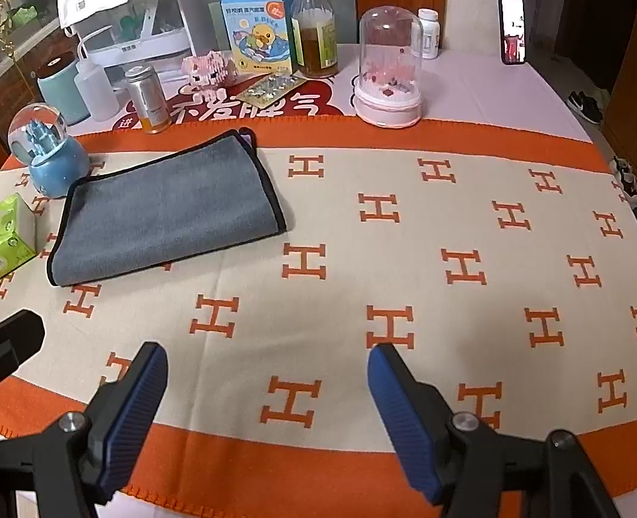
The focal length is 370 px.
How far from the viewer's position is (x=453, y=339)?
33.8 cm

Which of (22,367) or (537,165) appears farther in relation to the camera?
(537,165)

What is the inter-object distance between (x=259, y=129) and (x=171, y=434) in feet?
1.420

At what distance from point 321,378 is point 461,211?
10.28 inches

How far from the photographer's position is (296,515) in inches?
9.91

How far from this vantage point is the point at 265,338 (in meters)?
0.344

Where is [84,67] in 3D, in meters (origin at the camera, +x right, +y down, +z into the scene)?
(-0.416, -0.354, 0.504)

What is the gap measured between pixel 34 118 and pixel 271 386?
49.6 centimetres

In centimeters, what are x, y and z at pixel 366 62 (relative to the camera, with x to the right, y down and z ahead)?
(7.6, -27.8, 47.0)

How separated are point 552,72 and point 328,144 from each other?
2768 millimetres

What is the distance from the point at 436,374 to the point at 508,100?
531 mm

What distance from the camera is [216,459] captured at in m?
0.279

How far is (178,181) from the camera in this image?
1.500 ft

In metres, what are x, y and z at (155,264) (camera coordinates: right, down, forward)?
(-0.183, 0.006, 0.387)

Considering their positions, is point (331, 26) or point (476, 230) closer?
point (476, 230)

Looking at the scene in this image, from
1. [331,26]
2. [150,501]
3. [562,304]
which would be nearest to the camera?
[150,501]

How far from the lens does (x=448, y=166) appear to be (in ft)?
1.541

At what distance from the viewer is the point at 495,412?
29.4 cm

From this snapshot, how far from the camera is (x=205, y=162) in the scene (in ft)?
1.558

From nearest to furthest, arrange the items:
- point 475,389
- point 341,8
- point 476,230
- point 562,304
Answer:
point 475,389 → point 562,304 → point 476,230 → point 341,8

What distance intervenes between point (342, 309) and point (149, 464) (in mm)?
239

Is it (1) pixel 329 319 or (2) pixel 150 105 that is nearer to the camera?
(1) pixel 329 319

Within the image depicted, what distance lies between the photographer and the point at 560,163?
18.76 inches
